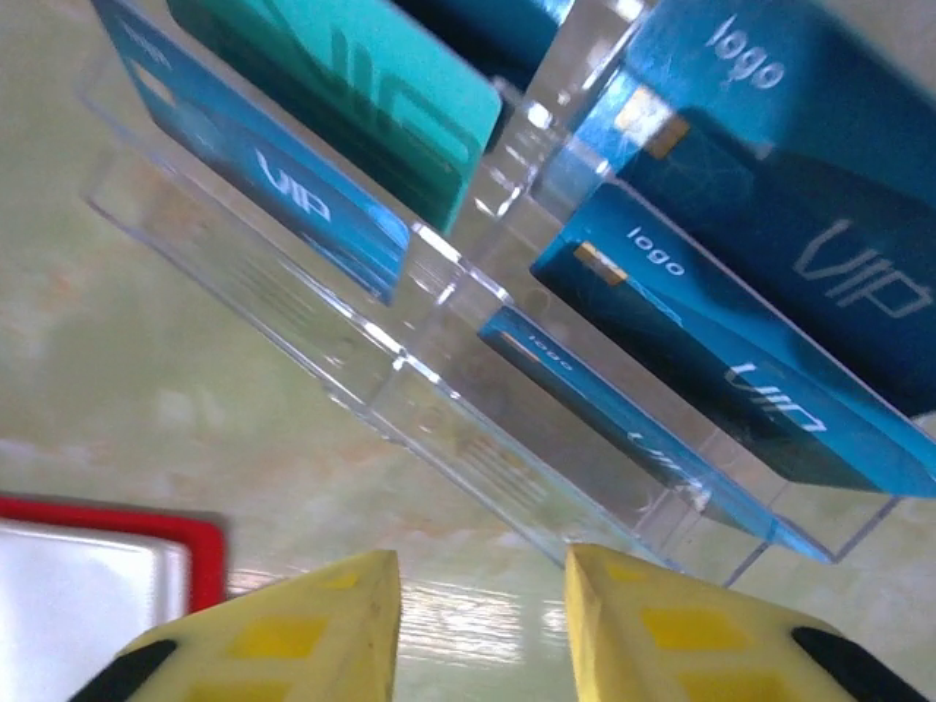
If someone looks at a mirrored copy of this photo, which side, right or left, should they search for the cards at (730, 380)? left
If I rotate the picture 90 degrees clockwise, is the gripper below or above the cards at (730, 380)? above
